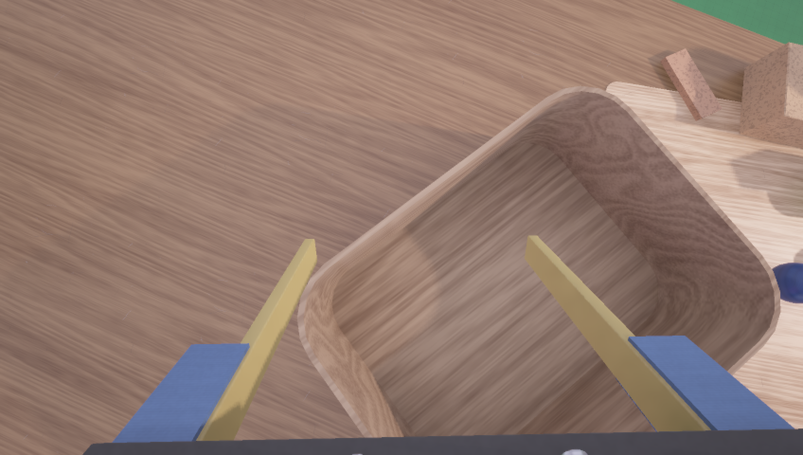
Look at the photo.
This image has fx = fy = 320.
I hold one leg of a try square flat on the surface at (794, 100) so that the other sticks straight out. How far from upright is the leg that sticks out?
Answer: 0 degrees
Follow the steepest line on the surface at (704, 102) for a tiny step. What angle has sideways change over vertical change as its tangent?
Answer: 90 degrees
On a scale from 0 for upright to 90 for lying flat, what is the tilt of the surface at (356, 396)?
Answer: 0 degrees
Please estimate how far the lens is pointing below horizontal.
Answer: 82 degrees
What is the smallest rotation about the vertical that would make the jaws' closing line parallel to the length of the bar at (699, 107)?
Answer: 66 degrees
